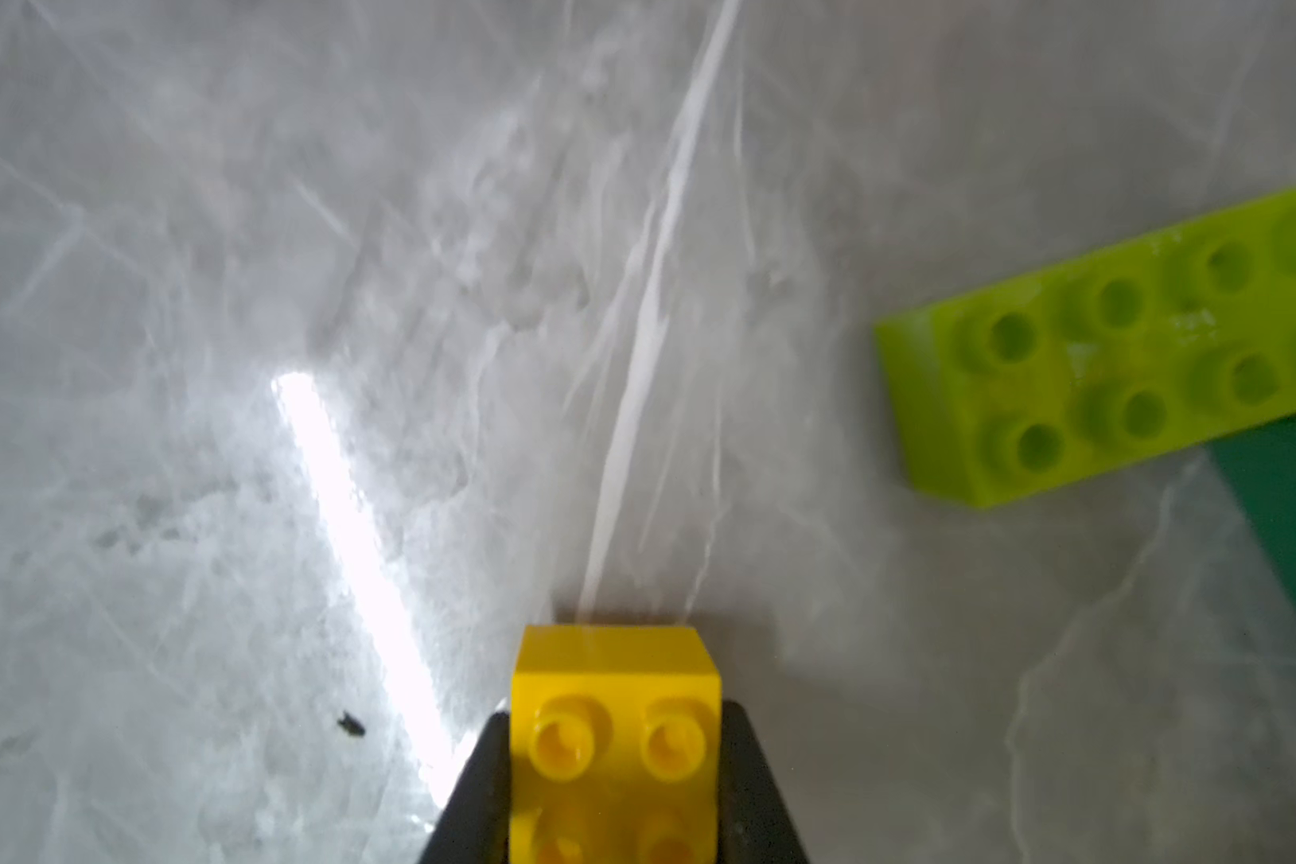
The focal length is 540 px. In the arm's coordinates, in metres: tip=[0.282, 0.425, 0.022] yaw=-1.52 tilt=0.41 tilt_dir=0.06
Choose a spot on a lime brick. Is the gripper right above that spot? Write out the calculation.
Lime brick: pixel (1169, 340)
Where the gripper would land: (582, 746)
Gap right in the image ≈ 0.091 m
Gap up in the image ≈ 0.066 m
Image right, in the arm's axes = (cos(yaw), sin(yaw)) = (cos(-1.52), sin(-1.52)) = (0.051, -0.999)
Image up, in the arm's axes = (-sin(yaw), cos(yaw)) = (0.999, 0.051)
Move = gap right × image right + gap up × image up = 0.091 × (0.051, -0.999) + 0.066 × (0.999, 0.051) = (0.071, -0.088) m
Goal = tip + move = (0.282, 0.425) + (0.071, -0.088) = (0.353, 0.337) m
Distance to move = √(0.071² + (-0.088)²) = 0.113 m
Lined up (within 0.02 m)? 0.113 ≥ 0.02, so no
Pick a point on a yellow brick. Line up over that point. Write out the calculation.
Yellow brick: pixel (617, 692)
Where the gripper would land: (582, 746)
Gap right in the image ≈ 0.005 m
Gap up in the image ≈ 0.017 m
Image right, in the arm's axes = (cos(yaw), sin(yaw)) = (cos(-1.52), sin(-1.52)) = (0.051, -0.999)
Image up, in the arm's axes = (-sin(yaw), cos(yaw)) = (0.999, 0.051)
Move = gap right × image right + gap up × image up = 0.005 × (0.051, -0.999) + 0.017 × (0.999, 0.051) = (0.017, -0.004) m
Goal = tip + move = (0.282, 0.425) + (0.017, -0.004) = (0.299, 0.421) m
Distance to move = √(0.017² + (-0.004)²) = 0.017 m
Lined up to begin with (within 0.02 m)? 0.017 < 0.02, so yes
